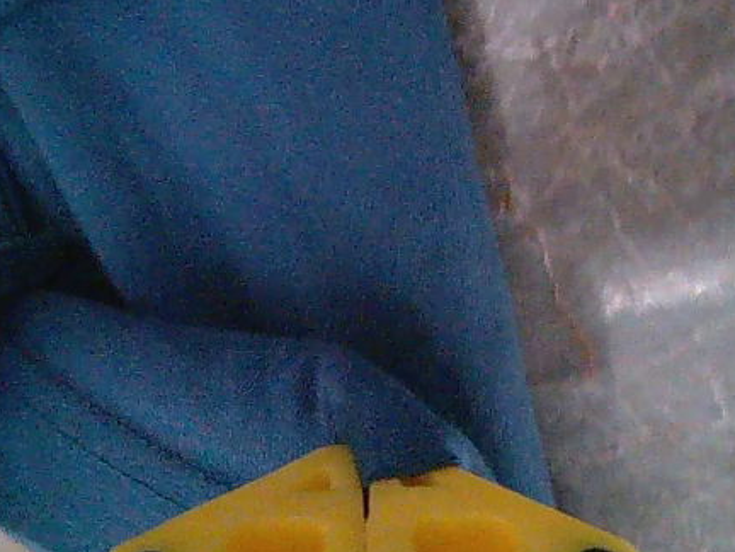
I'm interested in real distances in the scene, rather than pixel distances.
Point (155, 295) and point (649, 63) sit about 9.9 centimeters from each other.
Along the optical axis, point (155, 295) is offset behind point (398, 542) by 6.6 centimeters.
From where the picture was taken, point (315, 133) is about 10.3 centimeters away.
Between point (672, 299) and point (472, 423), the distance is 3.9 centimeters.
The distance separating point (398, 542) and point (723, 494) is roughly 7.5 centimeters.
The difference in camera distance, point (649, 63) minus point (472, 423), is -3.5 centimeters.
